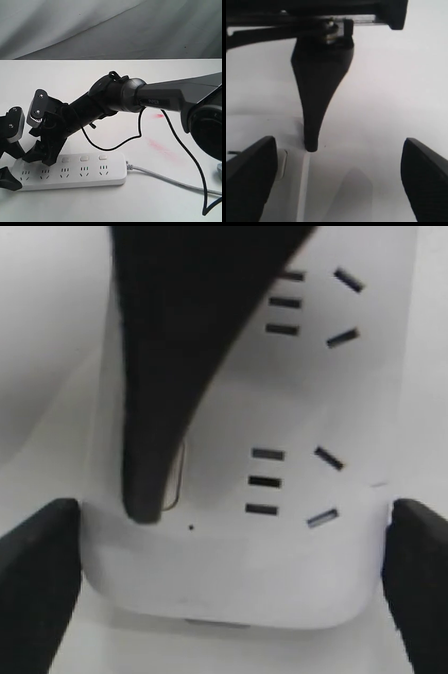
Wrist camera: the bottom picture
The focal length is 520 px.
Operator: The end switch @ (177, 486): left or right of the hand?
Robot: left
